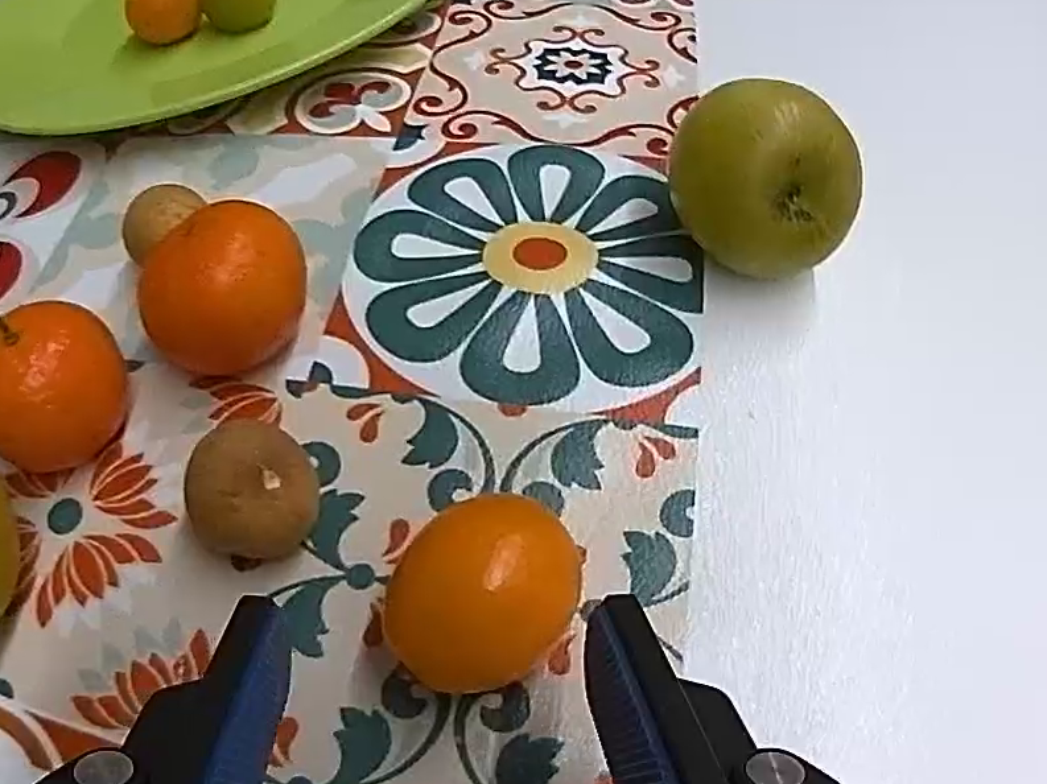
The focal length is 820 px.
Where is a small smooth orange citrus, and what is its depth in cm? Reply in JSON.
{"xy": [482, 593], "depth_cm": 13.2}
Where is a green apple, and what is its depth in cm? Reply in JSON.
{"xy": [766, 177], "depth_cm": 16.8}
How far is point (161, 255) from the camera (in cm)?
17.9
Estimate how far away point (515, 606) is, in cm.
13.2
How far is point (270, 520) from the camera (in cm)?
15.3
